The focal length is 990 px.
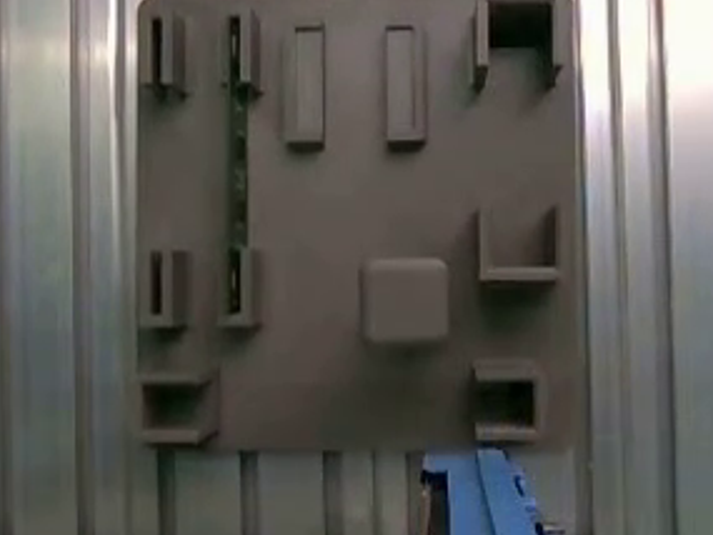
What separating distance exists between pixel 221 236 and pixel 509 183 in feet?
0.45

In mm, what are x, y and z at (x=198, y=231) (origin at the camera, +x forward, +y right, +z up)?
(472, -73, 17)

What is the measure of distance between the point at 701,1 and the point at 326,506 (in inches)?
11.89

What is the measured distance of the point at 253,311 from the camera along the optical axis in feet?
1.49

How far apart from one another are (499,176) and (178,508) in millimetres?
219

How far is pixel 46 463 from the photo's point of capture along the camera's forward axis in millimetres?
484

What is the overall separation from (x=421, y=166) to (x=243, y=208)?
0.09 metres

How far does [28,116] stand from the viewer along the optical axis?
49.2cm

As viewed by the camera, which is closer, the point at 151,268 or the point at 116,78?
the point at 151,268

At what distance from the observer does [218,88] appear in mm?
473

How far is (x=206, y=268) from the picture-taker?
1.544 ft

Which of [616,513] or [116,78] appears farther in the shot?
[116,78]

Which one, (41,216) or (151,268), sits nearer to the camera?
(151,268)

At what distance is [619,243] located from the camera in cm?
46.5

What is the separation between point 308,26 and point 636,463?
25.7 cm

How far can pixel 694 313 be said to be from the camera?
0.46m

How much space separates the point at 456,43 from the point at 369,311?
0.609 feet

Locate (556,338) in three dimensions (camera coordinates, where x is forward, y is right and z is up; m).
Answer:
(0.457, 0.094, -0.033)

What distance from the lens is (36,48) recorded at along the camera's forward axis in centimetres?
49.3

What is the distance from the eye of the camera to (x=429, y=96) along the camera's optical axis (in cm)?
46.4

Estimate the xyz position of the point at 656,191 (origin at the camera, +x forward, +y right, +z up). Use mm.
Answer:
(465, 144, 37)
